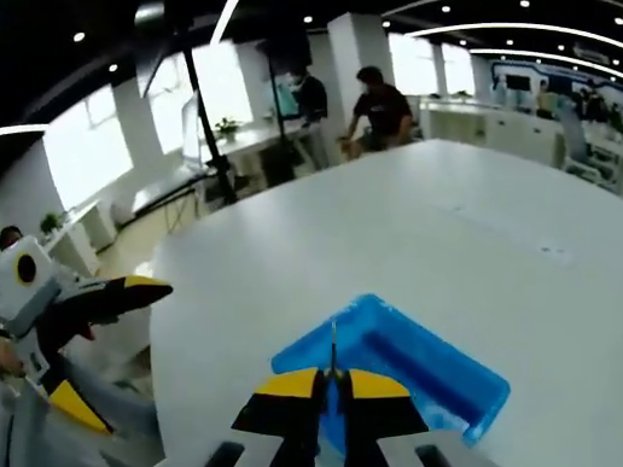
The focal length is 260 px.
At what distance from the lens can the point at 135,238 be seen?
2.993 m

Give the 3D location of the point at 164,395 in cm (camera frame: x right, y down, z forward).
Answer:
(-18.5, 19.3, 22.9)

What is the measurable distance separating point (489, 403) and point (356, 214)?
16.76 inches

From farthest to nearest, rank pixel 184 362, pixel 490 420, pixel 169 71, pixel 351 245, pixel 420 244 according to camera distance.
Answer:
pixel 169 71 > pixel 351 245 > pixel 420 244 > pixel 184 362 > pixel 490 420

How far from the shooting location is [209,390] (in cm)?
23.4

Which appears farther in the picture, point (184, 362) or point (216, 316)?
point (216, 316)

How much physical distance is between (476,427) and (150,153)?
4454 millimetres

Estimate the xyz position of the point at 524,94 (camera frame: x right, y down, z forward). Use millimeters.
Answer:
(3991, -2780, 3064)

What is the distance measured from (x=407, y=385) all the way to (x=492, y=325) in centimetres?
12.5

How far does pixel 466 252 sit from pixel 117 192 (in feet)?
14.974

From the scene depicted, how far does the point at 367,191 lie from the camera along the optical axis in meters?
0.612

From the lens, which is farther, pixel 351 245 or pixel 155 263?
pixel 155 263

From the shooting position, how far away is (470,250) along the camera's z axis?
34.3cm

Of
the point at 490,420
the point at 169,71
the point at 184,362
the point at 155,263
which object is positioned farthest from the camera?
the point at 169,71

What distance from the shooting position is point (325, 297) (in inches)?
13.12

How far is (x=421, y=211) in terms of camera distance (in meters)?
0.476

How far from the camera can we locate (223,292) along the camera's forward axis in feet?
1.260

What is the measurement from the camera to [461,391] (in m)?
0.166

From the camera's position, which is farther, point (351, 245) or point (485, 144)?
point (485, 144)

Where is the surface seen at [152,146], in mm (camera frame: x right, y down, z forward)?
(-2537, -1398, 3337)

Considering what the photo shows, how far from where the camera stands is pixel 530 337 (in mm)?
189

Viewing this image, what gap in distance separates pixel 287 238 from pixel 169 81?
4.142m

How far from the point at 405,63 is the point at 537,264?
211.18 inches
